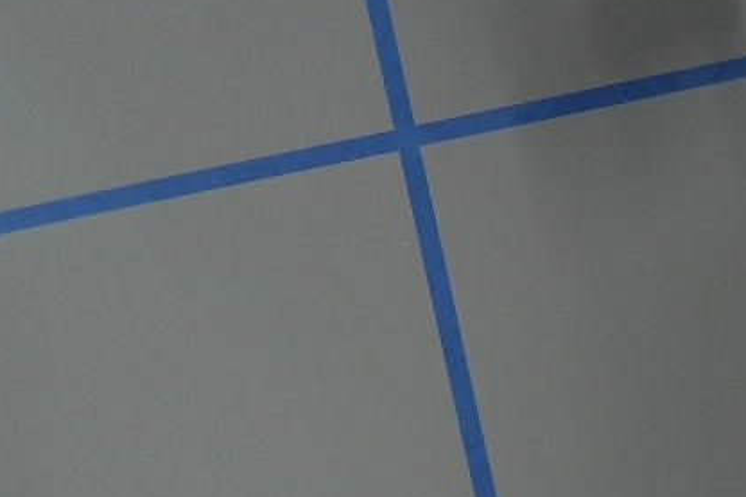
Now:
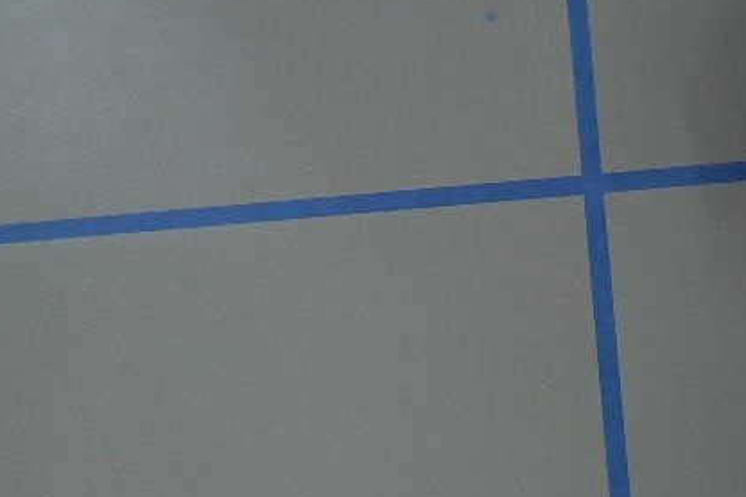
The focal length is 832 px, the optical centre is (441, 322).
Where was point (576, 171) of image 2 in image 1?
[388, 126]
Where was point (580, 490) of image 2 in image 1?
[437, 460]
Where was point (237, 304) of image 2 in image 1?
[35, 318]
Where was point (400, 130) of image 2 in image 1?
[190, 102]
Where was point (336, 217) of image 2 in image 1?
[132, 208]
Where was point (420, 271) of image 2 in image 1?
[235, 255]
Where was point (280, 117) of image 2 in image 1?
[51, 103]
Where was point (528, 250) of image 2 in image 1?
[348, 217]
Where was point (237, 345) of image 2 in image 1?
[43, 363]
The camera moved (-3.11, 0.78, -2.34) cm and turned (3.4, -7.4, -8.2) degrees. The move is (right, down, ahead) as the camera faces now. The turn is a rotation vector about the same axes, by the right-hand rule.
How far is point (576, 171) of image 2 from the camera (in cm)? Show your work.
In image 1: (388, 126)
Lens distortion: small
Without the rotation = (388, 126) rotated by (-3.4, 7.4, 8.2) degrees = (520, 179)
Parallax in x = 520 - 576 = -56 px
Pixels from centre = 520 - 441 = 79 px
Depth = (focal length * move right - pixels from centre * move ahead) / parallax = (832 * (-3.11) - 79 * (-2.34)) / (-56) = (-2587.52 - (-184.86)) / (-56) = -2402.66 / (-56) = 42.9 cm
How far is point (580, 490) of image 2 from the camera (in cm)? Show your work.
In image 1: (437, 460)
Lens distortion: small
Without the rotation = (437, 460) rotated by (-3.4, 7.4, 8.2) degrees = (522, 518)
Parallax in x = 522 - 580 = -58 px
Pixels from centre = 522 - 441 = 81 px
Depth = (focal length * move right - pixels from centre * move ahead) / parallax = (832 * (-3.11) - 81 * (-2.34)) / (-58) = (-2587.52 - (-189.54)) / (-58) = -2397.98 / (-58) = 41.3 cm
